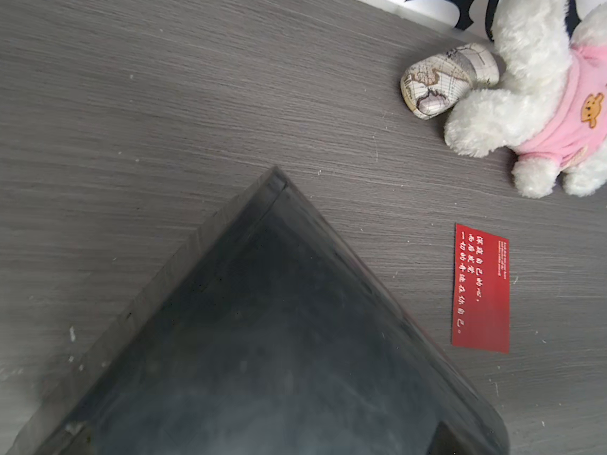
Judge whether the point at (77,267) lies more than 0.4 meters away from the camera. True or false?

False.

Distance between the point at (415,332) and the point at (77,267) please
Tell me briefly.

0.251 meters

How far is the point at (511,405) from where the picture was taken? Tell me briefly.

Around 0.479 meters.

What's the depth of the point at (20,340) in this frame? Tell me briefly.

Estimated at 0.238 meters.

